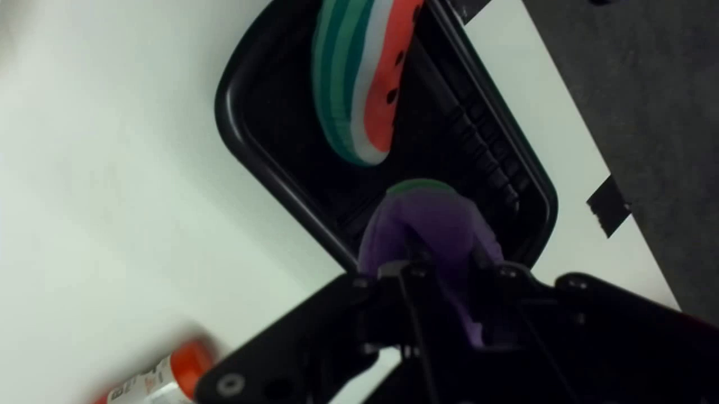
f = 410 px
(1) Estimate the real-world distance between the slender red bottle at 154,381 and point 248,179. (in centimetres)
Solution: ~13.2 cm
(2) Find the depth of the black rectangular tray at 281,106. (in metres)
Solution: 0.246 m.
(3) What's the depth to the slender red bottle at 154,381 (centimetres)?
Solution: Somewhere near 24.5 cm.
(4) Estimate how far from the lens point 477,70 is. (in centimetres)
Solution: Looks like 26.7 cm.
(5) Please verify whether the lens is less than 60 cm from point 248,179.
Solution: yep
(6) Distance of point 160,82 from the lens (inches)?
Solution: It's 9.1 in away.
